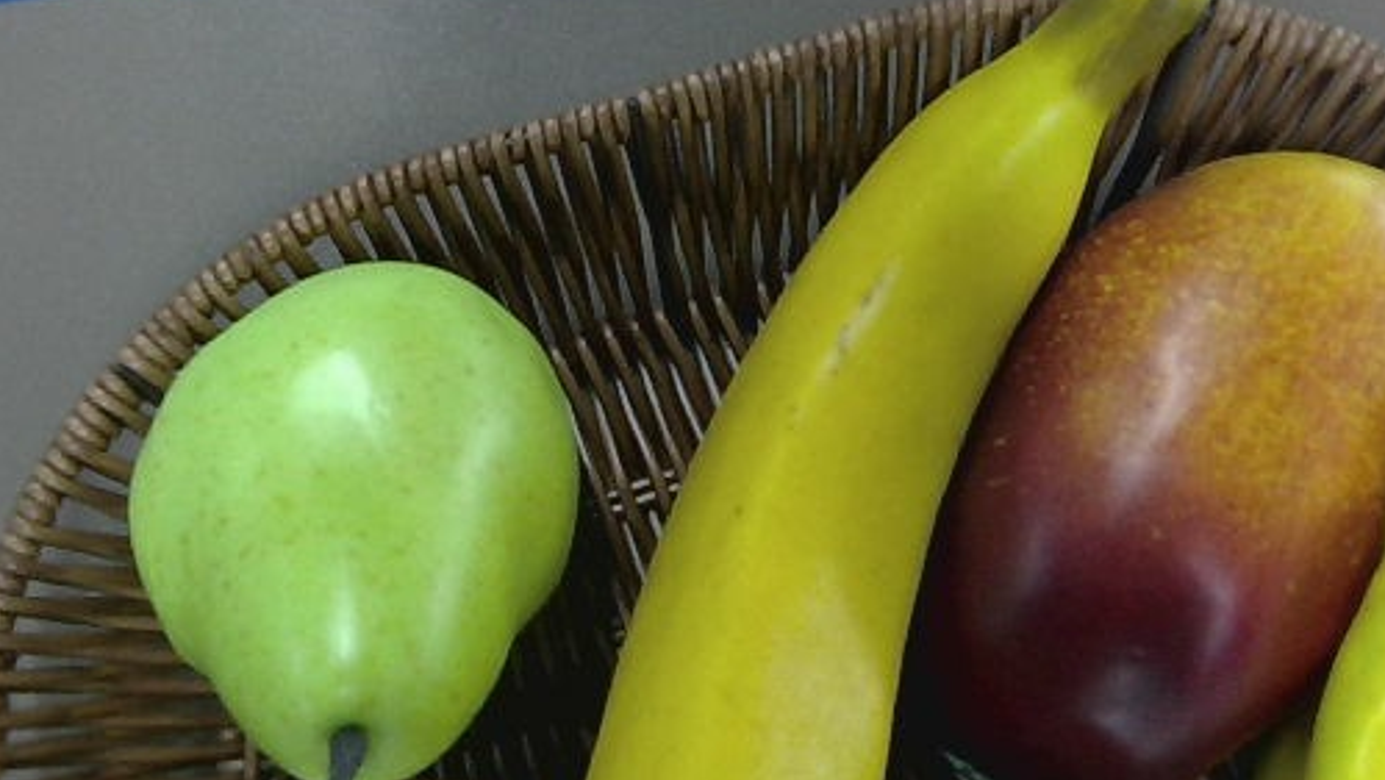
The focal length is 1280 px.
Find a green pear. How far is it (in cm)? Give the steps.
Position in the image: (356, 484)
Edge pixels: (202, 671), (534, 339)
Size in pixels = sqrt((534 - 202)^2 + (671 - 339)^2) = 470 px
Real size: about 7.2 cm
Depth = focal length * real size / size in pixels = 1280 * 7.2 / 470 = 19.6 cm
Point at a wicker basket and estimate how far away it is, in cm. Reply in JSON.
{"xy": [639, 226], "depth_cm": 24.8}
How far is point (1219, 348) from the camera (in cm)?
19.6
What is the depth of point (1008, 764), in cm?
20.6
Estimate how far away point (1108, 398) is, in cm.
19.8
